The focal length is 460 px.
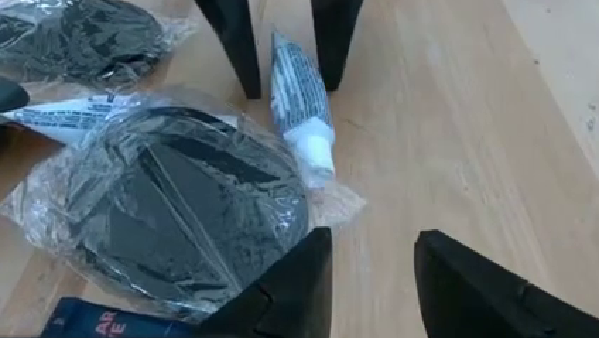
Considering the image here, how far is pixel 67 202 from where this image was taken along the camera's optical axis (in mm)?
166

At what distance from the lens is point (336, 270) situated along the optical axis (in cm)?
18.4

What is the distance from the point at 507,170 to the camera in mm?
229

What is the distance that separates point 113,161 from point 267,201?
0.193 feet

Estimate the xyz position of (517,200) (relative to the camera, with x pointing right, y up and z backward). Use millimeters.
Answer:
(105, -15, -216)

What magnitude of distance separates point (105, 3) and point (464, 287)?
27.4 centimetres

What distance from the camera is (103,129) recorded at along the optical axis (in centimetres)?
18.9

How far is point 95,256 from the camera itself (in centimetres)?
15.5

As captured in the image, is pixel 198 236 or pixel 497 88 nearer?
pixel 198 236

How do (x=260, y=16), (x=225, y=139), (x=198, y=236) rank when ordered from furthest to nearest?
(x=260, y=16) > (x=225, y=139) > (x=198, y=236)

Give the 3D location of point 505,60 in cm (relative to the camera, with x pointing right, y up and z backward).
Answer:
(13.7, 7.2, -29.8)

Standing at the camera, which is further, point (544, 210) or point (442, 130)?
point (442, 130)

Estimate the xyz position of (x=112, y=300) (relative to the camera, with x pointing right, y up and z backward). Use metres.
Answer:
(-0.067, -0.047, -0.169)

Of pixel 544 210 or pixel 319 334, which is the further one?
pixel 544 210

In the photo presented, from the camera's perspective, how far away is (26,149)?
214mm

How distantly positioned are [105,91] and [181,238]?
0.119 m

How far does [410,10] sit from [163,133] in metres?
0.225

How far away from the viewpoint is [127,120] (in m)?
0.189

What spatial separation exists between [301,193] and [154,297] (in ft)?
0.205

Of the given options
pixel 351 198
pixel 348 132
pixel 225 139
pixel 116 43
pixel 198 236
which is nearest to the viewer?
pixel 198 236

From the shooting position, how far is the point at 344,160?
8.87 inches

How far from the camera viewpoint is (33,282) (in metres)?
0.172

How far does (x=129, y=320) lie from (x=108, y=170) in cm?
5.4
